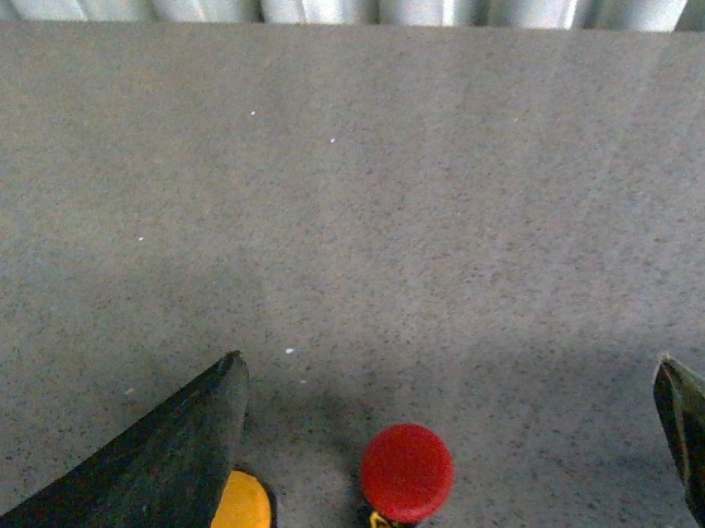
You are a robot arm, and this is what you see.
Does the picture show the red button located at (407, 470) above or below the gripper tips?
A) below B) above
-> A
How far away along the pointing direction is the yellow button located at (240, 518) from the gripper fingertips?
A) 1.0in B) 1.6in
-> B
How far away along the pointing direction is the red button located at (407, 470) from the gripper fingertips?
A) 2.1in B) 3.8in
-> A
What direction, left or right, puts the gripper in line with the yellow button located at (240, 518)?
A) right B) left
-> B
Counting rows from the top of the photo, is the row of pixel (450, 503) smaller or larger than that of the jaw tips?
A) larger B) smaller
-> A
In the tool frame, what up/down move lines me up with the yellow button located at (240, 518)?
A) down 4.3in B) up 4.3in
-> A
